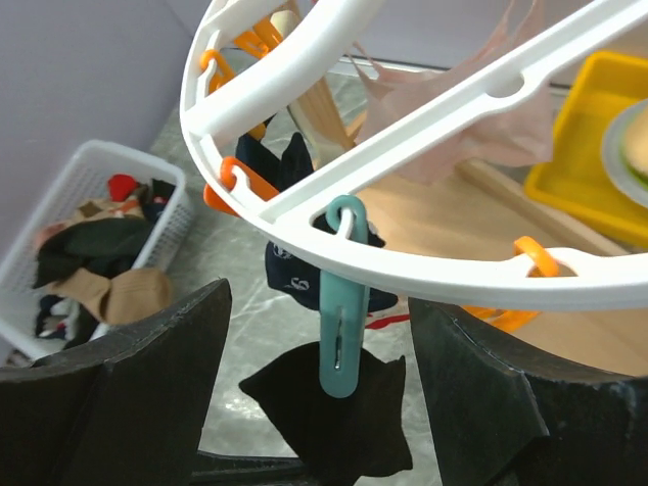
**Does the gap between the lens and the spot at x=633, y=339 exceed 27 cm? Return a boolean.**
True

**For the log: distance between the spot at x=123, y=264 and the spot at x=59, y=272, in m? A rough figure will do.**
0.10 m

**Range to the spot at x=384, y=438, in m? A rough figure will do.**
Somewhere near 0.18 m.

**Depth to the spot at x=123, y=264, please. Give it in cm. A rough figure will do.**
About 61 cm.

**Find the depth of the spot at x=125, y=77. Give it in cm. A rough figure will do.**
I'd say 77 cm.

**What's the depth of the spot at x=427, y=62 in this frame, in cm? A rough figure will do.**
Maybe 71 cm.

